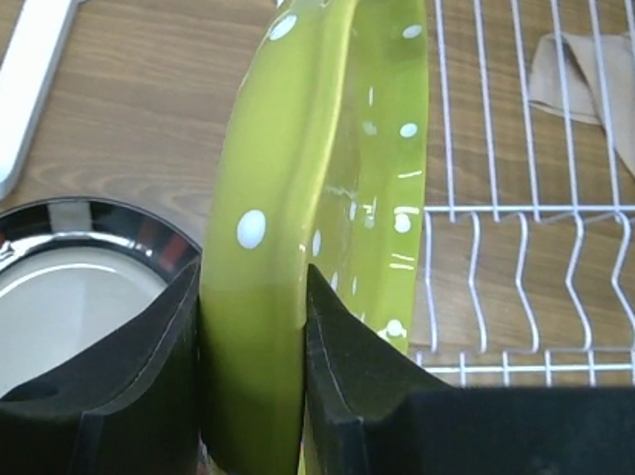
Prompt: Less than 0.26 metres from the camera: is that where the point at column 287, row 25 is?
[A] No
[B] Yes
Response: [B]

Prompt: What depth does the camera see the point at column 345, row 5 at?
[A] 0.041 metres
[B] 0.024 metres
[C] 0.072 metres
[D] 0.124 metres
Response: [D]

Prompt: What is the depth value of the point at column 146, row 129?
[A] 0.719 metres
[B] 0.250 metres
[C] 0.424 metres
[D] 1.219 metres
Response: [C]

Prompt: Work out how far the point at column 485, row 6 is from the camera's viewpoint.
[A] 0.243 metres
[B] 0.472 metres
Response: [B]

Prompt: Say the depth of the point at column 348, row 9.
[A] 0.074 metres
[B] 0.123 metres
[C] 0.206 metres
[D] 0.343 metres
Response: [B]

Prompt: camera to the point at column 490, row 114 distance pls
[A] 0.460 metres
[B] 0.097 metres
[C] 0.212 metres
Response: [A]

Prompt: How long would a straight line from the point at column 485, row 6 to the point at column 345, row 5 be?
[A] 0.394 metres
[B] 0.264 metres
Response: [A]

